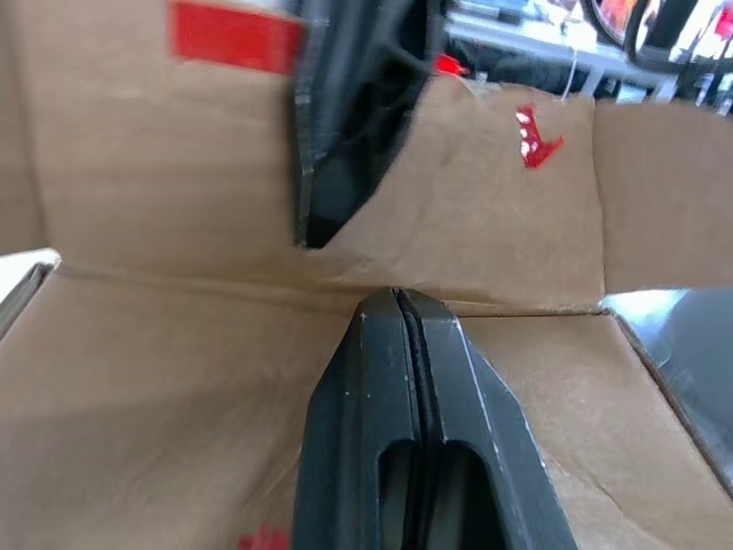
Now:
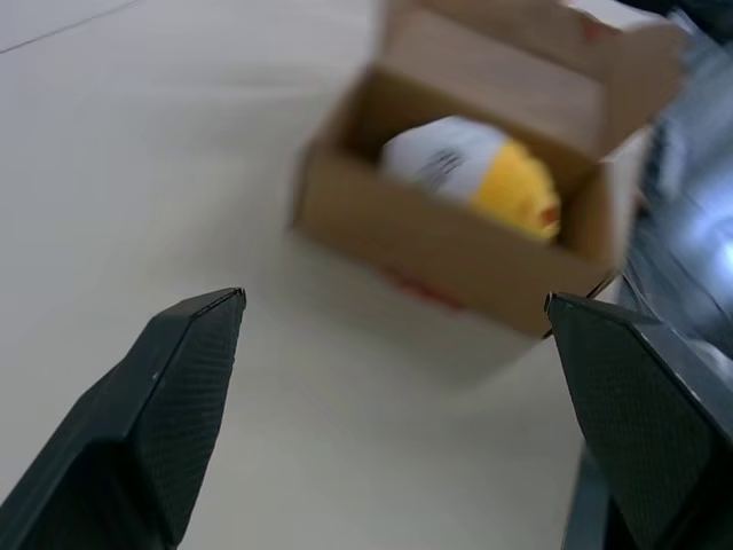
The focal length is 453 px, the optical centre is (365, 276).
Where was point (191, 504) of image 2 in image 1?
on the gripper
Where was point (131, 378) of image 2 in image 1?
on the gripper
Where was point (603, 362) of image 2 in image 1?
on the gripper
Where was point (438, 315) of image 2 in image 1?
out of view
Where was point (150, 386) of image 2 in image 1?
on the gripper
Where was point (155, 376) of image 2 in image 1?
on the gripper
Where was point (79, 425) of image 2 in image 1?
on the gripper
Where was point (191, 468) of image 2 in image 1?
on the gripper
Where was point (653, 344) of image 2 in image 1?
on the gripper
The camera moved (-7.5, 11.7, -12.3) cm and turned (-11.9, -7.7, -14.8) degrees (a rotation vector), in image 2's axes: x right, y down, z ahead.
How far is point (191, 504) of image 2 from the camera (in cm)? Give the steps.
Match in image 1: it moves with the camera, so can't triangulate
Depth: about 7.3 cm
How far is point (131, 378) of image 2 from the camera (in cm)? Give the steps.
Match in image 1: it moves with the camera, so can't triangulate
Depth: about 6.2 cm
